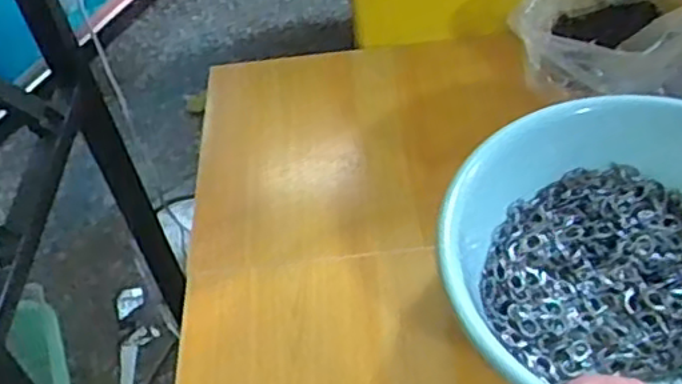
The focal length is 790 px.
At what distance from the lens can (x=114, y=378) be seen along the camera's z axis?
48.17 inches

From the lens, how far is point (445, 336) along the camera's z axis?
24.00 inches

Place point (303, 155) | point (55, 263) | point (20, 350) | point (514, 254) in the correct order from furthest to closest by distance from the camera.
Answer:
point (55, 263) → point (20, 350) → point (303, 155) → point (514, 254)

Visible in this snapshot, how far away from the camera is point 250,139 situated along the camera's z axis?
31.83 inches

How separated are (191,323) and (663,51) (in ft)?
1.654

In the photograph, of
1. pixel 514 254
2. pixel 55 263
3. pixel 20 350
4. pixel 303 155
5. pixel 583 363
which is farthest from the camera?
pixel 55 263

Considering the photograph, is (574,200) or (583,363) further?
(574,200)

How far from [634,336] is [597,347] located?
30mm

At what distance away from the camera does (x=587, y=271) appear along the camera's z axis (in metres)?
0.633

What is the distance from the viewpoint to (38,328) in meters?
1.064

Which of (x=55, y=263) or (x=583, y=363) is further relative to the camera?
(x=55, y=263)

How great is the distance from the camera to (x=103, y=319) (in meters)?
1.302

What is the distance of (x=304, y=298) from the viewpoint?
2.188 feet

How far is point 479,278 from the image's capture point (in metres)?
0.615

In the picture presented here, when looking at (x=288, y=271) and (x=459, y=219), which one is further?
(x=288, y=271)

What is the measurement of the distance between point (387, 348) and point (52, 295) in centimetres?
88.1

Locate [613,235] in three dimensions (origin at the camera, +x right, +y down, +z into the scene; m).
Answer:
(0.227, 0.036, 0.645)

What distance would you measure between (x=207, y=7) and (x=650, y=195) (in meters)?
1.482

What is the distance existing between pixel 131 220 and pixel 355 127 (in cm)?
39.8

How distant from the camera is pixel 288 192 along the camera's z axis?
0.753 meters

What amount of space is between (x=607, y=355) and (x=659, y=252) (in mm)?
104

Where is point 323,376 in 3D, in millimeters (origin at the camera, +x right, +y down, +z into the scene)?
(-13, 142, 613)

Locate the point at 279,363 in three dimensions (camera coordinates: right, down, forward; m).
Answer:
(-0.048, 0.134, 0.626)
